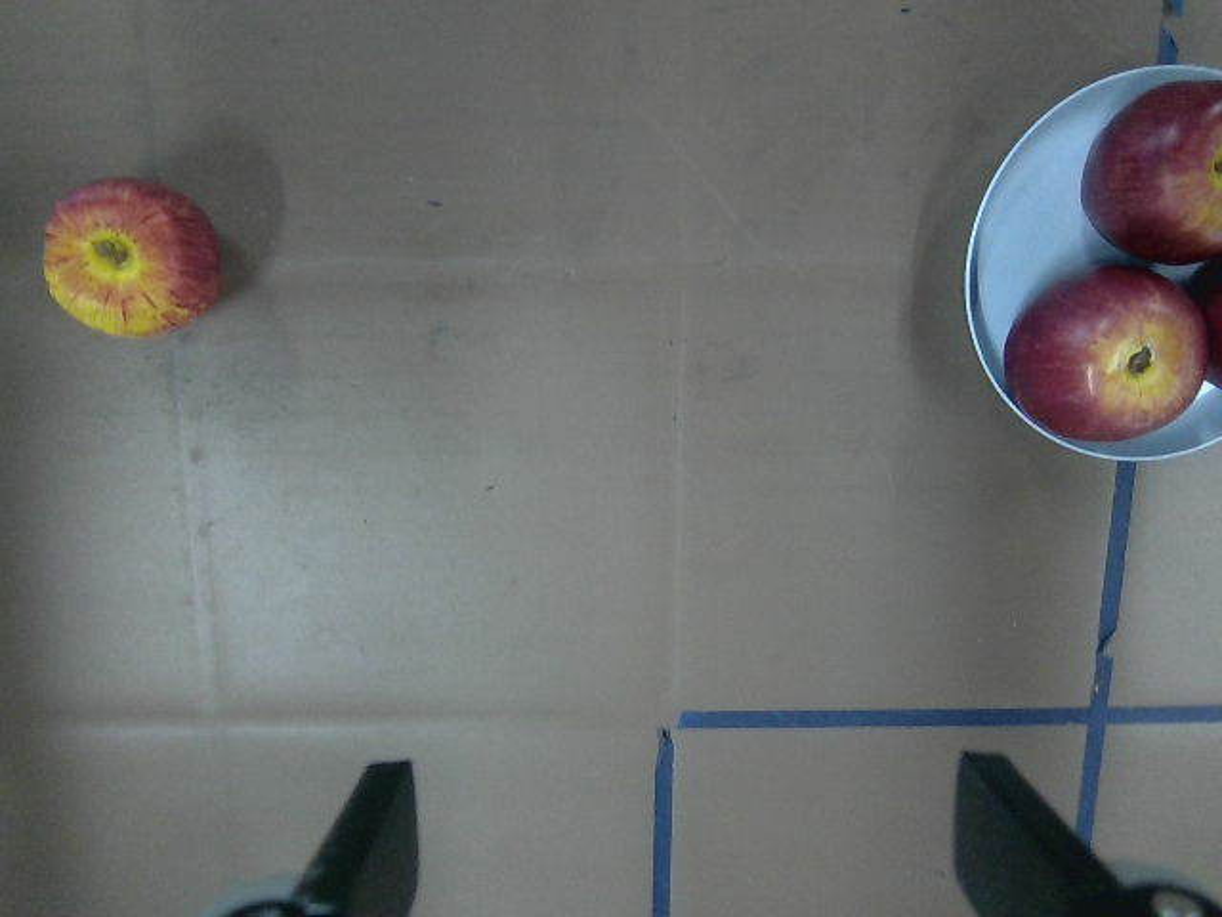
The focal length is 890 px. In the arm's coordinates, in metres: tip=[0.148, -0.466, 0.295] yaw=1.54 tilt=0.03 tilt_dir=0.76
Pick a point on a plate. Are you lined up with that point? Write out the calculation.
Plate: at (1033, 234)
Going straight down, the gripper lands at: (632, 502)
Gap right in the picture ≈ 0.197 m
Gap up in the picture ≈ 0.130 m
Picture right, in the arm's axes = (cos(yaw), sin(yaw)) = (cos(1.54), sin(1.54)) = (0.031, 1.000)
Picture up, in the arm's axes = (-sin(yaw), cos(yaw)) = (-1.000, 0.031)
Move = gap right × picture right + gap up × picture up = 0.197 × (0.031, 1.000) + 0.130 × (-1.000, 0.031) = (-0.124, 0.201) m
Target = tip + move = (0.148, -0.466) + (-0.124, 0.201) = (0.024, -0.265) m
Distance to move = √((-0.124)² + 0.201²) = 0.236 m
Lined up (within 0.02 m)? 0.236 ≥ 0.02, so no
